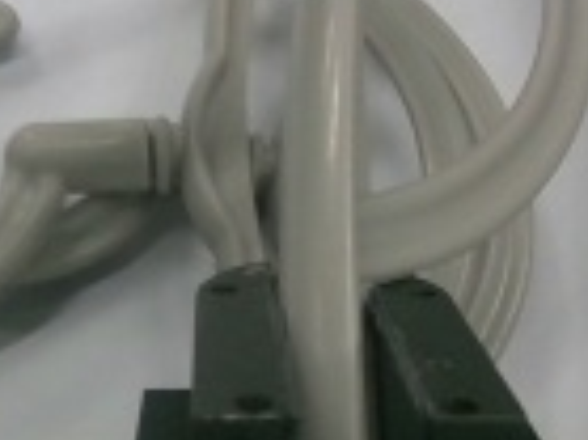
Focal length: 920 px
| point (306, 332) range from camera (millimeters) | 84 |
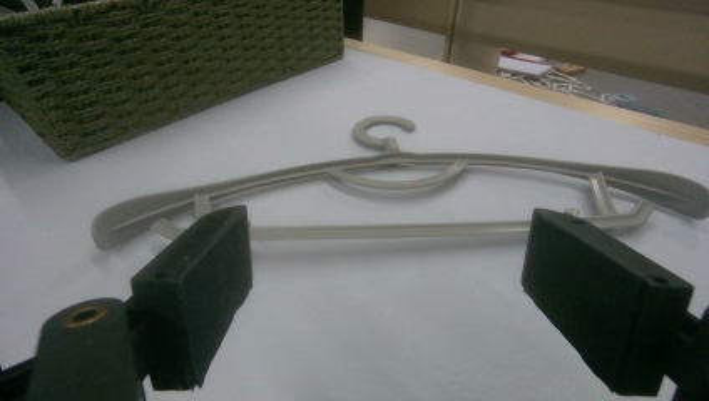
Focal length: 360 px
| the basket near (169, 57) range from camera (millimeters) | 357 |
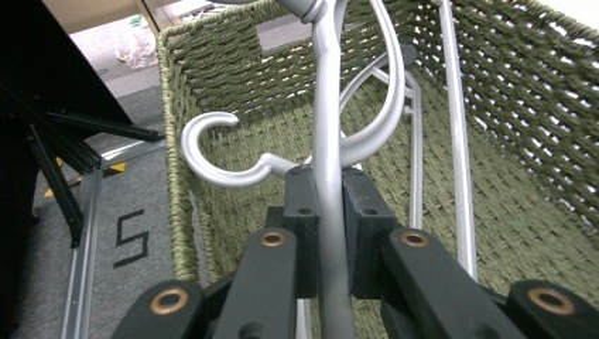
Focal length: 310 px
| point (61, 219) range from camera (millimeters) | 1119 |
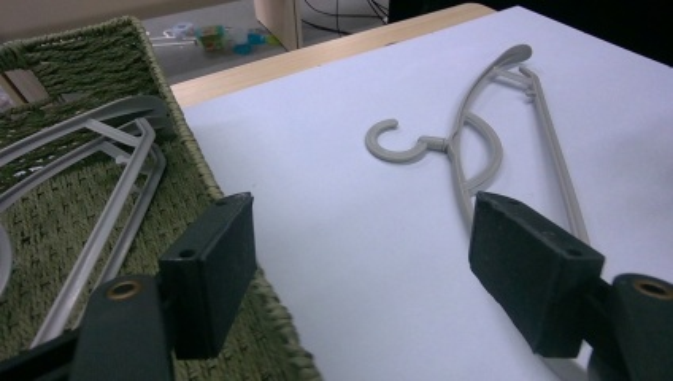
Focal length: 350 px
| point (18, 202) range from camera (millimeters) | 306 |
